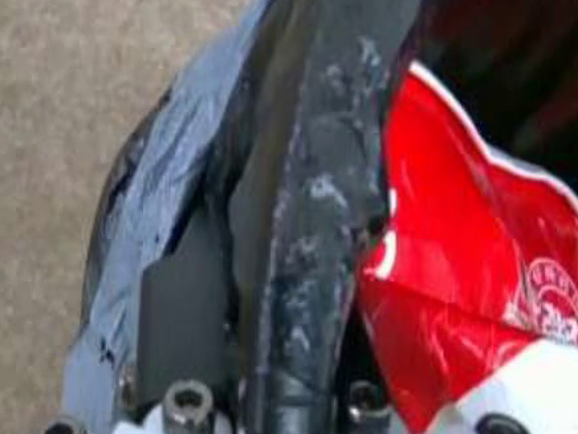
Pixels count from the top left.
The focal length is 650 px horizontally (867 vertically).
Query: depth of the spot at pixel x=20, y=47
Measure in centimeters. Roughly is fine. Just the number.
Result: 43
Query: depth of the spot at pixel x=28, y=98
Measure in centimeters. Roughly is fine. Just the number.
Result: 42
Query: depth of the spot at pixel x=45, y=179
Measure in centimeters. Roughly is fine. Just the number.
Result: 42
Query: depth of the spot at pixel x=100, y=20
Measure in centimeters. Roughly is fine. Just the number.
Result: 47
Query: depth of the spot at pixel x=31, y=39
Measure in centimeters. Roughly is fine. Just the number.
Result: 43
